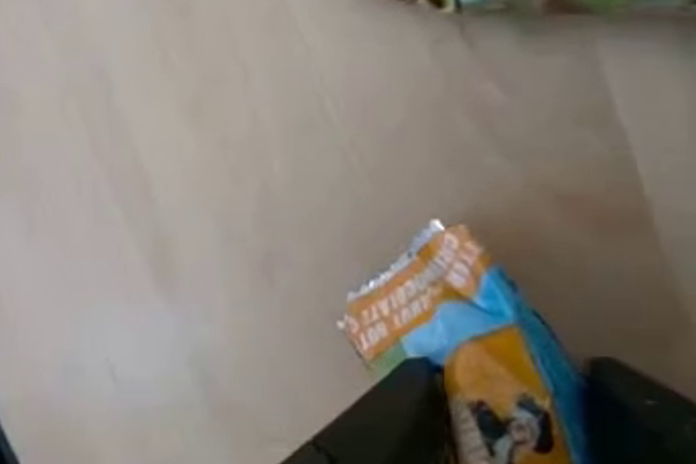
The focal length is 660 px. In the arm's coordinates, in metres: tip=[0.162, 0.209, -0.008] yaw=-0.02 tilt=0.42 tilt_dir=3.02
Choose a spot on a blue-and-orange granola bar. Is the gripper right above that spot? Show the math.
Blue-and-orange granola bar: at (494, 408)
Spot straight below the gripper: (510, 382)
Error right in the image ≈ 0.004 m
Error up in the image ≈ 0.006 m (measured in the arm's xy plane; from this camera angle, the point appears below the landing spot)
Image right, in the arm's axes = (cos(yaw), sin(yaw)) = (cos(-0.02), sin(-0.02)) = (1.000, -0.020)
Image up, in the arm's axes = (-sin(yaw), cos(yaw)) = (0.020, 1.000)
Move = error right × image right + error up × image up = 0.004 × (1.000, -0.020) + 0.006 × (0.020, 1.000) = (0.004, 0.006) m
New position = tip + move = (0.162, 0.209) + (0.004, 0.006) = (0.166, 0.215) m
Length of the move = √(0.004² + 0.006²) = 0.007 m
Lined up (within 0.02 m)? 0.007 < 0.02, so yes
